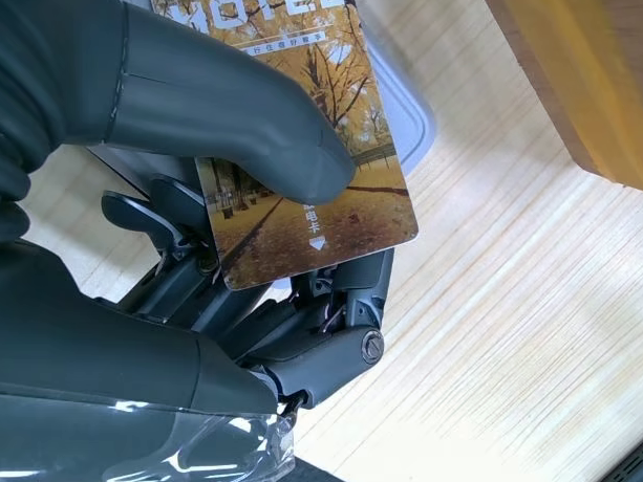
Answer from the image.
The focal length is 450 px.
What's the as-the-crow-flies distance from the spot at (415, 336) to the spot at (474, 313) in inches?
1.4 inches
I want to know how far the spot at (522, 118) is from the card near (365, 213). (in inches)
5.0 inches
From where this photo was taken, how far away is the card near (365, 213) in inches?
5.0 inches
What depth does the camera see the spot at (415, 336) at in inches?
9.3 inches
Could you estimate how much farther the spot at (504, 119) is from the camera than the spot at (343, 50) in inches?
3.2 inches
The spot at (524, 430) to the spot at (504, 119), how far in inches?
7.7 inches
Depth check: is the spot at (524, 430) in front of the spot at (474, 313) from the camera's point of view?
No
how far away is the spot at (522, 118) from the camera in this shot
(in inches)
8.3 inches
